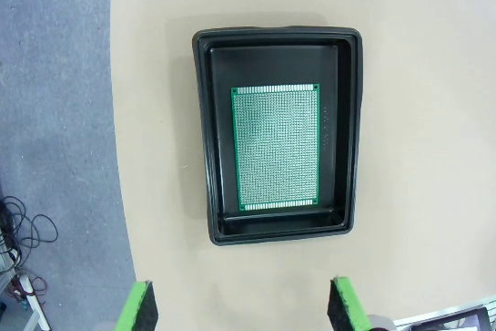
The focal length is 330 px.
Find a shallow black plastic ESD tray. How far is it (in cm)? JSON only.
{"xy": [235, 57], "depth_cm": 26.7}
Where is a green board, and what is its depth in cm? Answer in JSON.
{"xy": [275, 117], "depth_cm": 29.0}
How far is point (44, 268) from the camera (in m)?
1.362
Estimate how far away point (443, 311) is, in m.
0.608
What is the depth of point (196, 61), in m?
0.238
